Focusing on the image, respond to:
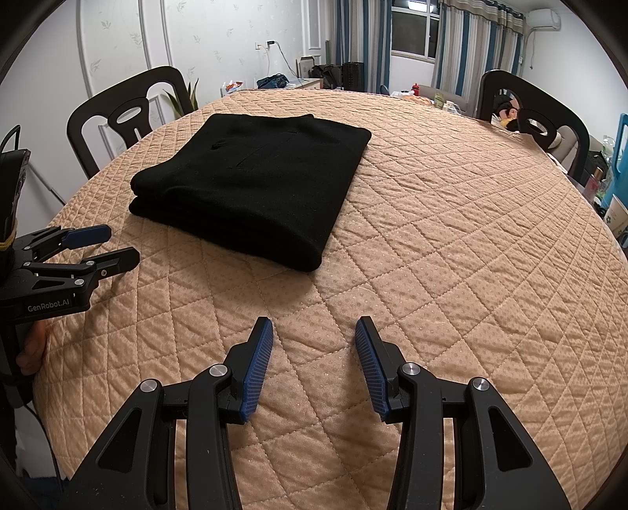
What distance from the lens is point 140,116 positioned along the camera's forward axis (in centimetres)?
47.0

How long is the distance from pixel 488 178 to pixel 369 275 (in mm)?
233

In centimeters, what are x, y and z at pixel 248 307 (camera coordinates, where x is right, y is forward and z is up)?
(-3.7, 13.4, -2.5)

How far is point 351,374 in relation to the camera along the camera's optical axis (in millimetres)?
108

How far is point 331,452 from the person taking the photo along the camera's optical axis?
0.084m

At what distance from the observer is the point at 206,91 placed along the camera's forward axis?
1421mm

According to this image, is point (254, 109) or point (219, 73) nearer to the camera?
point (254, 109)

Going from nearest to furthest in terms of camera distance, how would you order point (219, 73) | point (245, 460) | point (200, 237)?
point (245, 460)
point (200, 237)
point (219, 73)

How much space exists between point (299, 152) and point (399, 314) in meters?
0.152

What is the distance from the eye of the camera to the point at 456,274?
0.469 feet

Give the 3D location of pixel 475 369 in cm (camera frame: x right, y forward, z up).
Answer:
(9.0, 10.2, -5.8)

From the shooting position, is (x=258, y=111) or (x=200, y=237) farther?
(x=258, y=111)

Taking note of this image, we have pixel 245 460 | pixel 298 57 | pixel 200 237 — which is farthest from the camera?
pixel 298 57

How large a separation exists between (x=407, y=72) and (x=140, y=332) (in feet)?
14.405

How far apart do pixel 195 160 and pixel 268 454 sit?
0.238 meters

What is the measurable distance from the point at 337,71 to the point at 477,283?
13.050 ft

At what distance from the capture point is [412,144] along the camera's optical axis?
273 mm

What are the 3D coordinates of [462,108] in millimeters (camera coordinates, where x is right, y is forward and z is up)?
(2183, 2443, 2252)

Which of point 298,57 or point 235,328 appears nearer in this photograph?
point 235,328

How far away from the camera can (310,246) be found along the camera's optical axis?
13.2cm

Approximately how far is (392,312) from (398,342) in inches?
0.72

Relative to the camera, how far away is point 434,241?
6.38 inches

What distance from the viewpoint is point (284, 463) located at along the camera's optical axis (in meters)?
0.080
